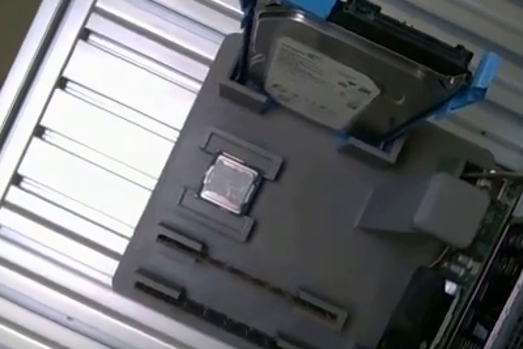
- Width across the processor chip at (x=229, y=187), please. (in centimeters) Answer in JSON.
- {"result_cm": 3.6}
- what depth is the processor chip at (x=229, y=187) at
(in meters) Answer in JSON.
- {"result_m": 0.359}
